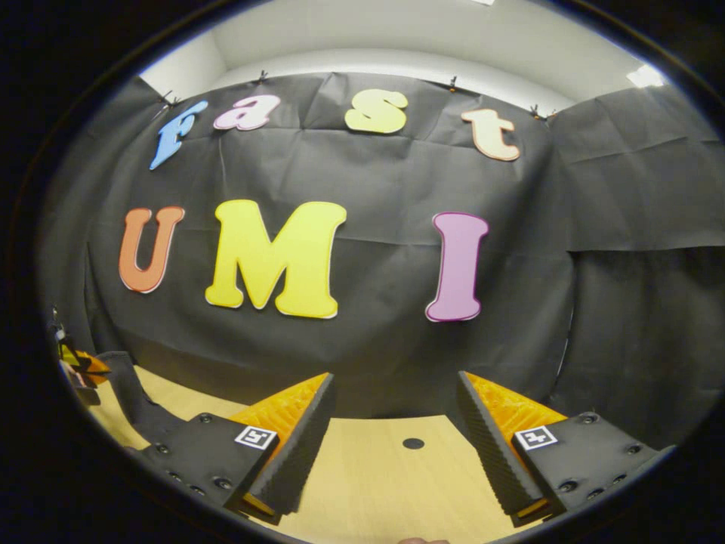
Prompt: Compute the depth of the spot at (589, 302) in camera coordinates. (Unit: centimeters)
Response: 48.4 cm from the camera.

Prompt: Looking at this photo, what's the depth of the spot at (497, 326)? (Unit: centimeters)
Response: I'd estimate 57.1 cm.

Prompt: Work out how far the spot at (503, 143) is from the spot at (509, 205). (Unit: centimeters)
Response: Looks like 28.9 cm.

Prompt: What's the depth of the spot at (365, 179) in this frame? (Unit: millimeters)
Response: I'd estimate 613 mm.

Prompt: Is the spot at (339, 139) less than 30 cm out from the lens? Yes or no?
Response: no

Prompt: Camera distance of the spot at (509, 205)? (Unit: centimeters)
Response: It's roughly 57.9 cm from the lens.

